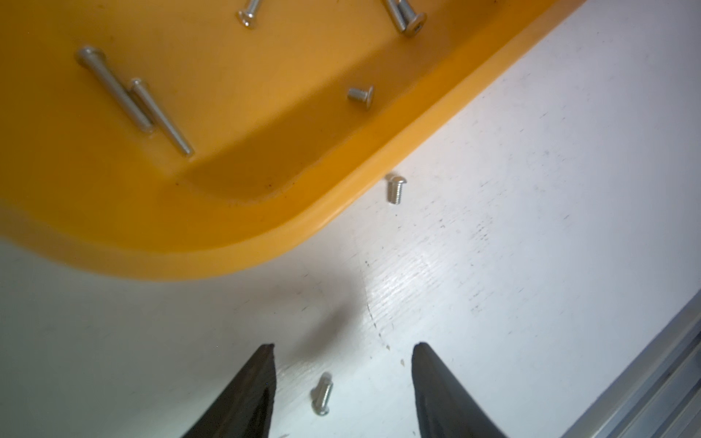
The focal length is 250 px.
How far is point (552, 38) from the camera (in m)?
0.155
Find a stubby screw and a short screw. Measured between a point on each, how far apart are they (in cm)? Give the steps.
Stubby screw: at (414, 19), depth ~ 12.6 cm
Short screw: at (398, 181), depth ~ 12.7 cm
Difference across the image ~ 7.9 cm
Depth difference = 12.7 - 12.6 = 0.1 cm
Total distance = sqrt(difference across the image**2 + depth difference**2) = sqrt(7.9**2 + 0.1**2) = 7.9 cm
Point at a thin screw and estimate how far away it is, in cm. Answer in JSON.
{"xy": [322, 391], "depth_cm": 12.2}
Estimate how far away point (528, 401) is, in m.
0.152
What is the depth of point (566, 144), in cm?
15.8
